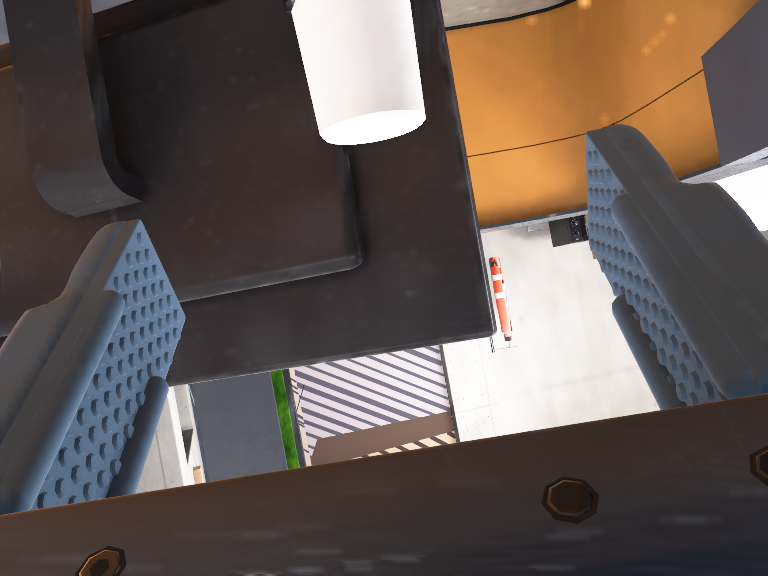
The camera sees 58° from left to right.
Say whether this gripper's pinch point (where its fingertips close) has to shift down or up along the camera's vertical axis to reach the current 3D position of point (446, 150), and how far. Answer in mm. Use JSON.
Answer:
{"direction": "up", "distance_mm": 85}

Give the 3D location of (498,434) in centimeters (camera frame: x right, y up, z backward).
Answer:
(105.9, -135.6, -638.5)

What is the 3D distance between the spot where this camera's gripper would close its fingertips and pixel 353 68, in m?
0.08

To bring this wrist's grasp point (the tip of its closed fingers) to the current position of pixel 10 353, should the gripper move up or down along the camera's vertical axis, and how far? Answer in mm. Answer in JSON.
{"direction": "down", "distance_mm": 24}

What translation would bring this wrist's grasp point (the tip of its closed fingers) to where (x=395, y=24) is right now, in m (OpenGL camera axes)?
(0.007, 0.070, -0.063)

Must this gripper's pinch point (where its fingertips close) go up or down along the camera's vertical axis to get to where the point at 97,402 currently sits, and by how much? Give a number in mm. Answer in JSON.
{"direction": "down", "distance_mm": 32}

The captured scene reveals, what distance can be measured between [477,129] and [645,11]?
0.96 meters

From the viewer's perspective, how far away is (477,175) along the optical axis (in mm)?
3563

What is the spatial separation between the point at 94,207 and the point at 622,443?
1.712 ft

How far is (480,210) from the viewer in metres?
3.56

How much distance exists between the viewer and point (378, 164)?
50.4cm

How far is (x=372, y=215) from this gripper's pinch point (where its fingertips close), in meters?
0.35

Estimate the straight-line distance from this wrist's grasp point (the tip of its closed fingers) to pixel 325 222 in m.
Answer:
0.34

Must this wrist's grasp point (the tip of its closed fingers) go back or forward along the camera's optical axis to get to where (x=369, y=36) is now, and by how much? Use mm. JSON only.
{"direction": "forward", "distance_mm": 59}

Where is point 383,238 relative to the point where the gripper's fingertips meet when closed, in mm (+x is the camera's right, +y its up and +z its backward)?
(3, 23, -349)

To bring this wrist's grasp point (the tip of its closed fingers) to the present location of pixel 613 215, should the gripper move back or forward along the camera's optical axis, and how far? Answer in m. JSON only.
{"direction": "back", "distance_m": 0.034}

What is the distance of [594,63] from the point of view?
3.44 metres

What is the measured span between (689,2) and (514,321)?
4.22 meters

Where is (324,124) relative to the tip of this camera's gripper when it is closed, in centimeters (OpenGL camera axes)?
(-1.6, 4.0, -6.8)

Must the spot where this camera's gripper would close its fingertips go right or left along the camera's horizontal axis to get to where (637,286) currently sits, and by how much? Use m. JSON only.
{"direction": "right", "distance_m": 0.047}
